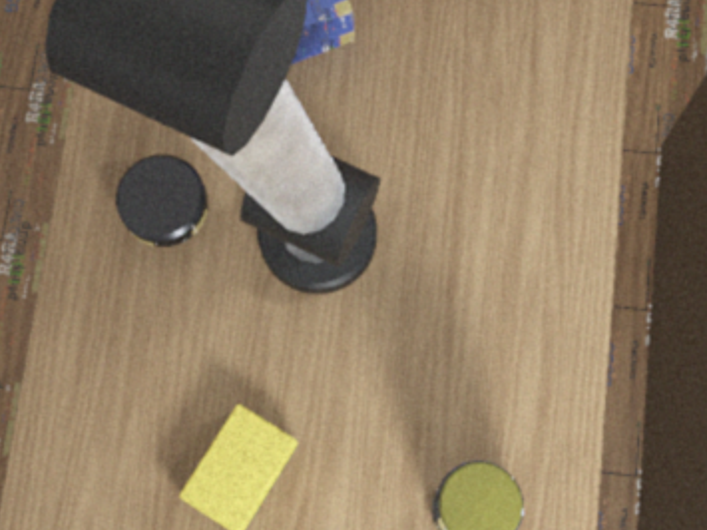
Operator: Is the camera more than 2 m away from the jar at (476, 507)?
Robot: No
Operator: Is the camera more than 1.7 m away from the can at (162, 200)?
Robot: No
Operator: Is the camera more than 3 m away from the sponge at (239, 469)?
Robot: No
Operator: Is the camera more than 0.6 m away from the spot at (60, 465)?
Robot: Yes
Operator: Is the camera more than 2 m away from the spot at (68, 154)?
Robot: No
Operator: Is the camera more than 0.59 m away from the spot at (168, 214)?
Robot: Yes
